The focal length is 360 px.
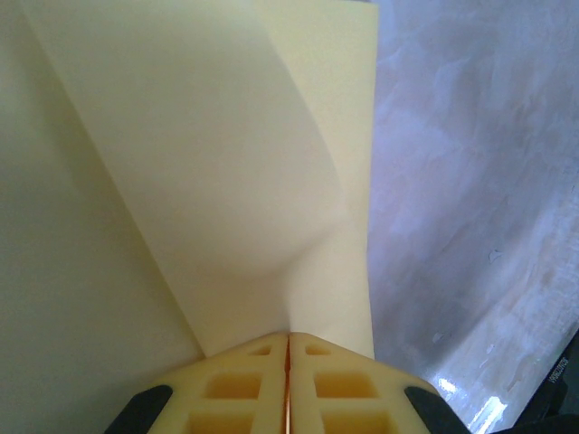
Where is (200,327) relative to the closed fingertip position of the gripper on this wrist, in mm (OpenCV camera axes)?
(-19, -11, -18)

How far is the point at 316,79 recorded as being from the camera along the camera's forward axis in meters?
0.078

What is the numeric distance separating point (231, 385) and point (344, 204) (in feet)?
0.168

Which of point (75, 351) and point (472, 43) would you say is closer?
point (75, 351)

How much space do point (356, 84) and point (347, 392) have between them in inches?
2.75

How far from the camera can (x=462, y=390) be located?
7.81 inches

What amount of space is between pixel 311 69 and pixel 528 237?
0.618ft

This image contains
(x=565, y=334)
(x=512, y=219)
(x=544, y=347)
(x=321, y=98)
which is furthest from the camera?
(x=565, y=334)

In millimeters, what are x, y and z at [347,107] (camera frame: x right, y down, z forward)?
(16, -27, 86)

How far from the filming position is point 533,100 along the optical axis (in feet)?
0.511

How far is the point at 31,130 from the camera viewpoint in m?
0.049

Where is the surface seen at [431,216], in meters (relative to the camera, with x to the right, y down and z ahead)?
(0.052, -0.001, 0.125)

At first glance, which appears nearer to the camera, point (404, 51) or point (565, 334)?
point (404, 51)

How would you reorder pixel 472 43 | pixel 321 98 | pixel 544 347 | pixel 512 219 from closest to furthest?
1. pixel 321 98
2. pixel 472 43
3. pixel 512 219
4. pixel 544 347

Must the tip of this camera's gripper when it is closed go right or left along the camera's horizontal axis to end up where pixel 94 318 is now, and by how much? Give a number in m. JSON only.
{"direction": "left", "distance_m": 0.034}

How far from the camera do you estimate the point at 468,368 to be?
0.194m

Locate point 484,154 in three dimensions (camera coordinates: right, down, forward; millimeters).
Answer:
(79, -26, 139)

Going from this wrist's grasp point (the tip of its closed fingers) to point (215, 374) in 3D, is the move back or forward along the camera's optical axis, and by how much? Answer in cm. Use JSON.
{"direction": "back", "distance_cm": 2.3}

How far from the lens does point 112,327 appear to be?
0.064m

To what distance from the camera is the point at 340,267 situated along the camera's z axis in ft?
0.330

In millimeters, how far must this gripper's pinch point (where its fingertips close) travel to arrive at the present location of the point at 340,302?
22

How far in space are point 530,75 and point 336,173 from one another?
0.385 feet

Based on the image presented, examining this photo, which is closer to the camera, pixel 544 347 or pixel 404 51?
pixel 404 51

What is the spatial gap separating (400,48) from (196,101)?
6.0cm

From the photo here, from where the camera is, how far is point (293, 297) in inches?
3.61

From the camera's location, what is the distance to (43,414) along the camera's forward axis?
2.37 inches
